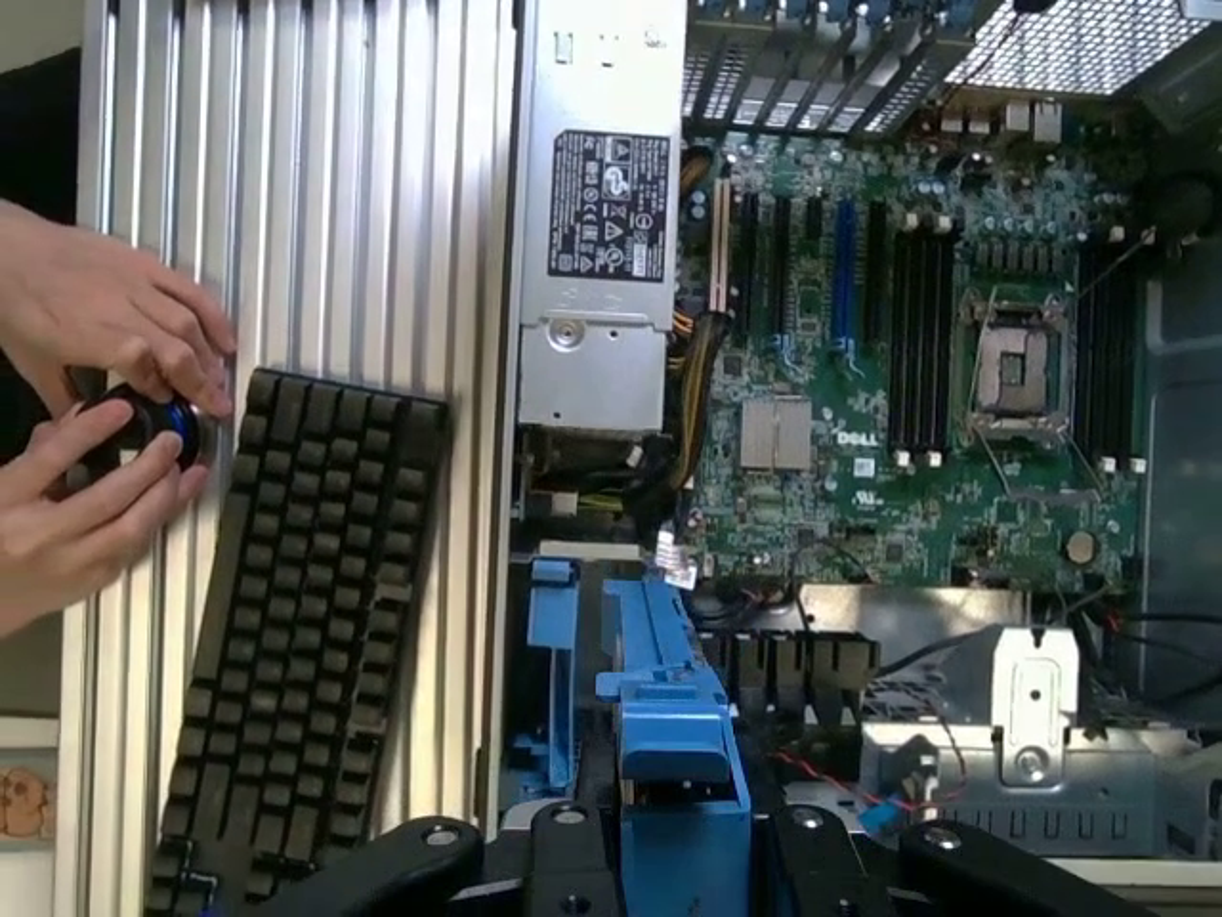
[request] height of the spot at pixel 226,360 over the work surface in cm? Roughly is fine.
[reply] It's 0 cm up.
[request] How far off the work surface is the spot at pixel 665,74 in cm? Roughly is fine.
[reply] It's 16 cm up.
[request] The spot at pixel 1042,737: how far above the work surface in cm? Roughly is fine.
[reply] It's 8 cm up.
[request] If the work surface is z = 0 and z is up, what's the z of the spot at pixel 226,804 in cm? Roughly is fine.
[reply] It's 3 cm up.
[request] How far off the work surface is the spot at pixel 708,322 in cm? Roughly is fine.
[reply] Its height is 8 cm.
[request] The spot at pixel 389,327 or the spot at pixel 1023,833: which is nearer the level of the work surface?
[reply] The spot at pixel 389,327 is lower.
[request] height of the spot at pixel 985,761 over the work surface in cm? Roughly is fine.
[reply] Its height is 8 cm.
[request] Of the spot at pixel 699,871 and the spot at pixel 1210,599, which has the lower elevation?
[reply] It's the spot at pixel 1210,599.
